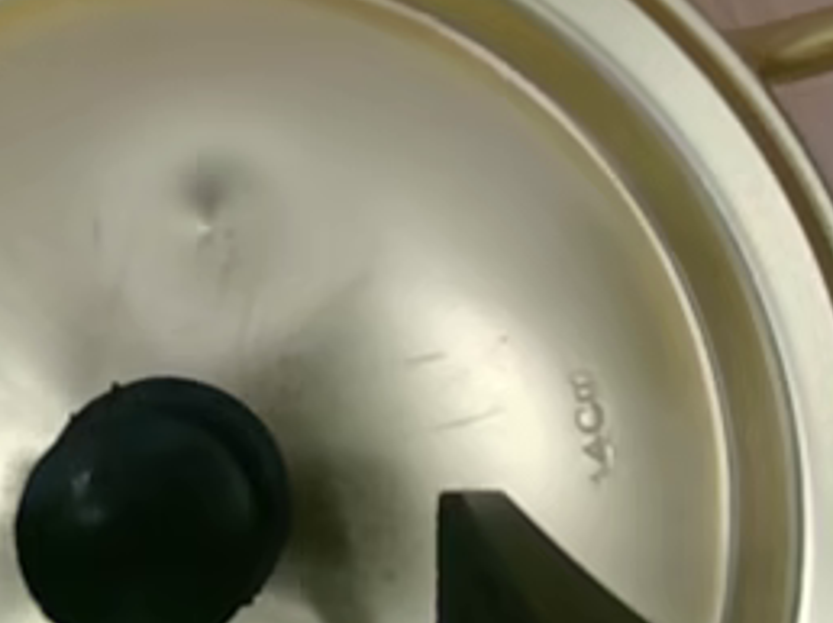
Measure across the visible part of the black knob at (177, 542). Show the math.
Actual size ≈ 2.4 cm
Edge pixels: (65, 429), (243, 608)
Apparent size = √((243 − 65)² + (608 − 429)²) = 252 px
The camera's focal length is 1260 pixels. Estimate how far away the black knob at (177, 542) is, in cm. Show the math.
Distance from the camera = focal length × actual size / apparent size = 1260 × 2.4 / 252 = 12.0 cm
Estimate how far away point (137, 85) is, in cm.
15.4
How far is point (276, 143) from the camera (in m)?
0.152
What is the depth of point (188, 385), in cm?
13.7
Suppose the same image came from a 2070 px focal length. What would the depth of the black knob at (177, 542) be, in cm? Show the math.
Distance from the camera = focal length × actual size / apparent size = 2070 × 2.4 / 252 = 19.7 cm
